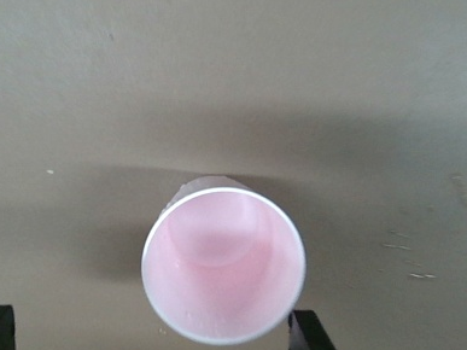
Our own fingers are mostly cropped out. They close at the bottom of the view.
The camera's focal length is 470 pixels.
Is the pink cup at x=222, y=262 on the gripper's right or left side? Right.
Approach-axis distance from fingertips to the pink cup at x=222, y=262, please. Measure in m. Roughly 0.137 m.
